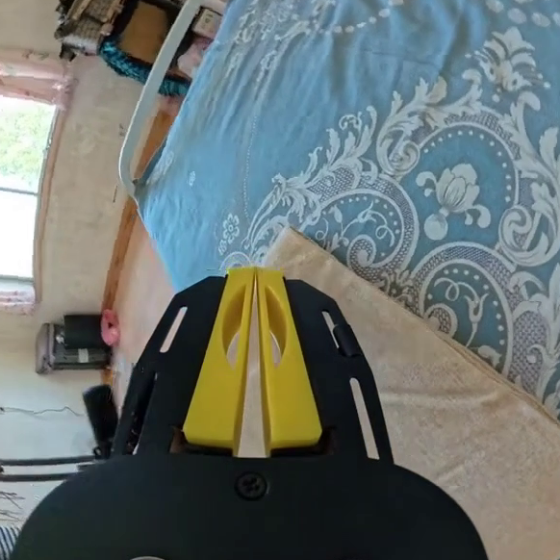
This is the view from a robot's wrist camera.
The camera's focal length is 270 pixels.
range to the point at (368, 260) ... 20 centimetres
distance the point at (57, 318) to the point at (221, 377) ... 380 centimetres
est. distance the point at (419, 420) to the point at (368, 260) ... 12 centimetres
depth reading for the point at (49, 288) ... 238 centimetres
the point at (61, 437) distance from lens ... 210 centimetres
distance from camera to the point at (221, 377) ... 7 centimetres
the point at (49, 288) / the point at (61, 437) distance ... 174 centimetres
